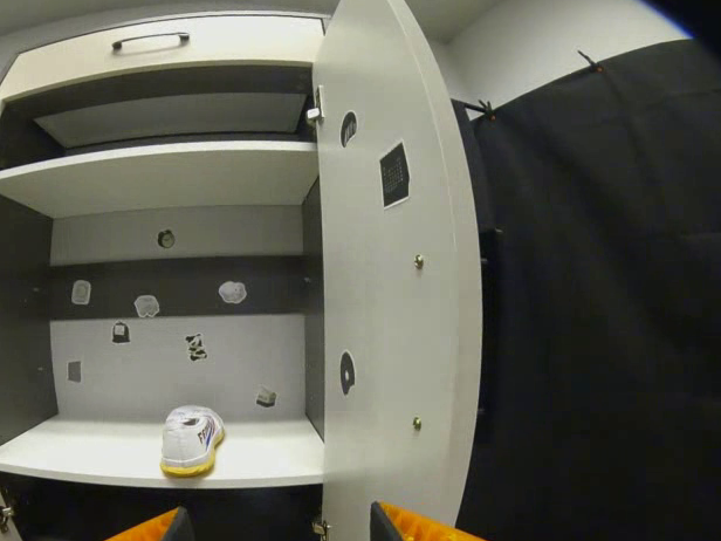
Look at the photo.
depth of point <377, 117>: 25cm
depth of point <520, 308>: 98cm
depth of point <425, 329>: 19cm
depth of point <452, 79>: 143cm
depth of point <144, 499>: 48cm
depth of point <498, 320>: 99cm
